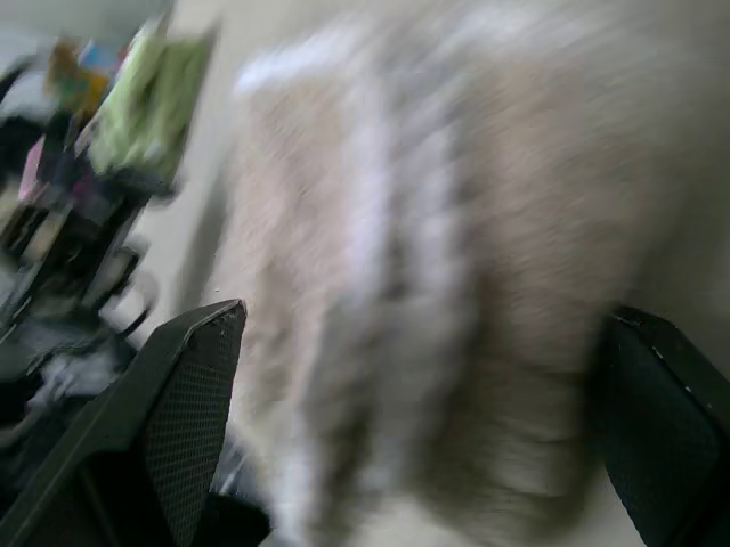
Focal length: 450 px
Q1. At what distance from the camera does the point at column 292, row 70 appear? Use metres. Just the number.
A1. 0.121

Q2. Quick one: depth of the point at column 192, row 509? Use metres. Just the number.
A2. 0.073

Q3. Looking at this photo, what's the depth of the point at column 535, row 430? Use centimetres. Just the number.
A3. 7.9

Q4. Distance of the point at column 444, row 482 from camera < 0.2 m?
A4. Yes.

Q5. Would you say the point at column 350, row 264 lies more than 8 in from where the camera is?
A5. No.

